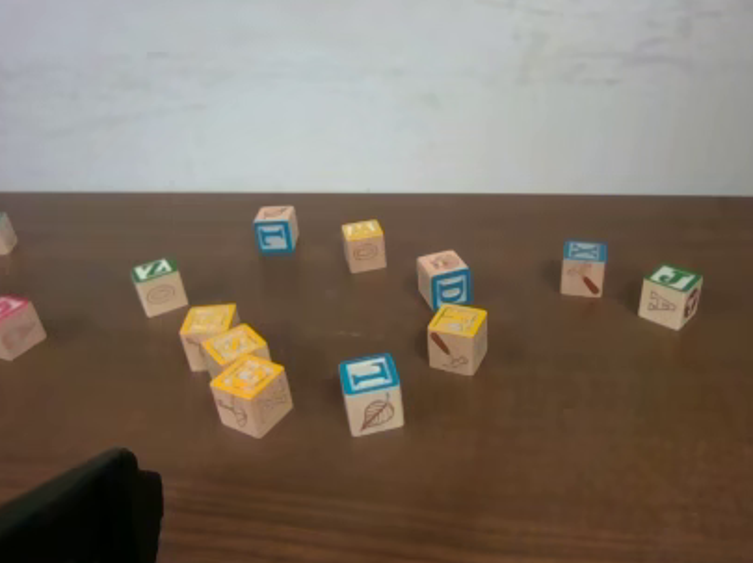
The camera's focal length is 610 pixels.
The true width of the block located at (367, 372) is 3.1 cm.
